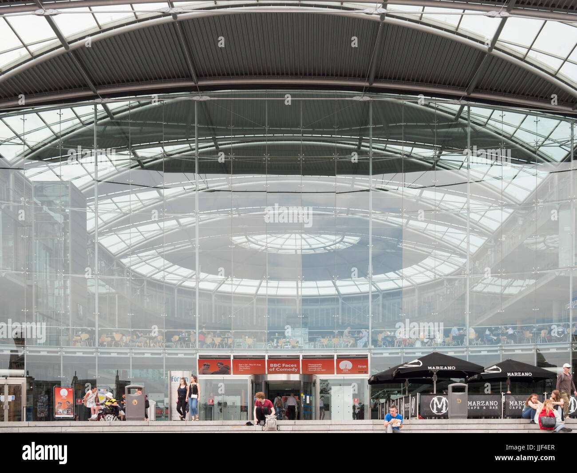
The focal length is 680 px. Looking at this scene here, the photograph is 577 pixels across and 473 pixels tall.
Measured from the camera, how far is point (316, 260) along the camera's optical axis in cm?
2820

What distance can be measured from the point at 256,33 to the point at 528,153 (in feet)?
40.9

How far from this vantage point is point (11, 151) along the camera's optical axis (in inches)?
1142

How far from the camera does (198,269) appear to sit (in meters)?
28.2

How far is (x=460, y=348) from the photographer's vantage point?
27.6m

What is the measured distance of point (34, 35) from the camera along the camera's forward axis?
25516mm

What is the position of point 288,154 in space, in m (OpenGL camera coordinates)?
(0.01, 3.47, -29.03)

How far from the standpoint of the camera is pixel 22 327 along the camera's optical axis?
27.4 meters

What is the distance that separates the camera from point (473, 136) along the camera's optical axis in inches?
1152

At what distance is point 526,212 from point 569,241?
206 cm

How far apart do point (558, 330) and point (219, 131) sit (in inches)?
633

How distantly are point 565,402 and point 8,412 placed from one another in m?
20.5

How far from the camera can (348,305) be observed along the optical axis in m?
27.8

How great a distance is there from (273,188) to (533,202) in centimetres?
1085

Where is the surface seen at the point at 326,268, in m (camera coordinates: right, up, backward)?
(1.56, -1.32, -28.14)

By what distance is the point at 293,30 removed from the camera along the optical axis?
86.5ft

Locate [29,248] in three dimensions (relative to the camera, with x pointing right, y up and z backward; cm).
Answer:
(-1065, -51, -2808)

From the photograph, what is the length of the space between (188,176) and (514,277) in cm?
1416
